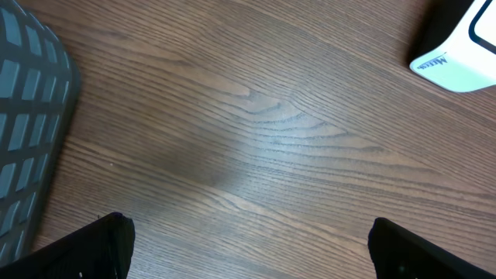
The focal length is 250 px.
Operator: How far apart are the jaw tips and the grey basket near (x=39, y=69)? Report lengths in centimetres.
Robot: approx. 19.4 cm
